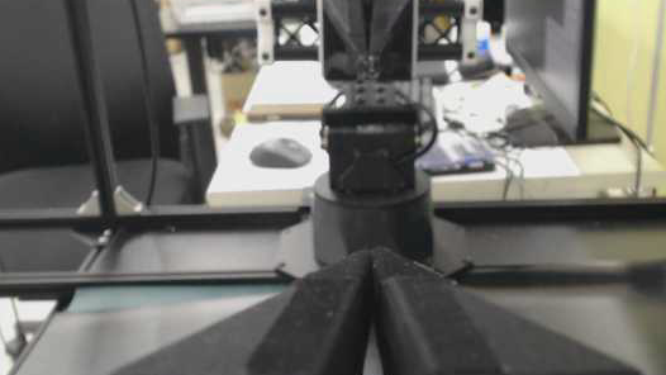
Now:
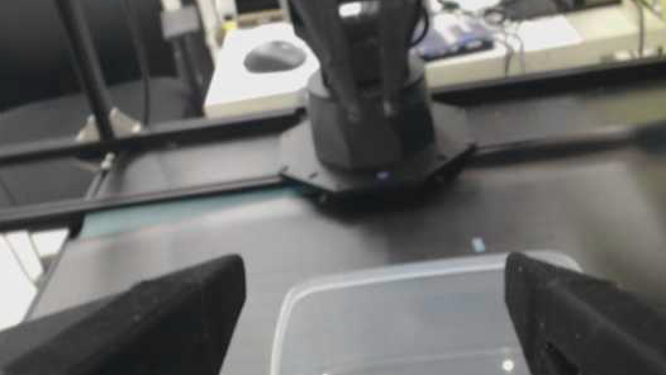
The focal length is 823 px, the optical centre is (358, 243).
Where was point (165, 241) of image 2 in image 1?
[153, 324]
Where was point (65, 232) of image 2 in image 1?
[53, 303]
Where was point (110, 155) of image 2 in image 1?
[108, 231]
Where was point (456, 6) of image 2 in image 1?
[461, 127]
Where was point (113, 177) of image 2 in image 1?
[108, 254]
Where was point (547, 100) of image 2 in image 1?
[545, 228]
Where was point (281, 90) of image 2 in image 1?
[284, 187]
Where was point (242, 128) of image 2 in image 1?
[243, 220]
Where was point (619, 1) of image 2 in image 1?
[619, 140]
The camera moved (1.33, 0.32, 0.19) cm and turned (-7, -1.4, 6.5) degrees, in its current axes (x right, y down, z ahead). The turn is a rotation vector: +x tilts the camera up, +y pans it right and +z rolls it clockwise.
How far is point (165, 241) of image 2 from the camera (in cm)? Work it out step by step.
Match in image 1: (153, 324)
Lens distortion: small
With the camera's turn undone = (153, 324) rotated by (7, 1.4, -6.5) degrees = (180, 244)
Shift in x = 180 - 165 = 15 px
Pixels from centre = 180 - 358 = -178 px
Depth = (focal length · move right - pixels from centre · move ahead) / shift = (823 · 1.33 - (-178) · 0.19) / 15 = (1094.59 - (-33.82)) / 15 = 1128.41 / 15 = 75.2 cm
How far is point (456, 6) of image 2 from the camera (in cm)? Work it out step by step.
Match in image 1: (461, 127)
Lens distortion: small
With the camera's turn undone = (461, 127) rotated by (7, 1.4, -6.5) degrees = (464, 9)
Shift in x = 464 - 456 = 8 px, too small to triangulate
Depth by eye ≈ 128.2 cm
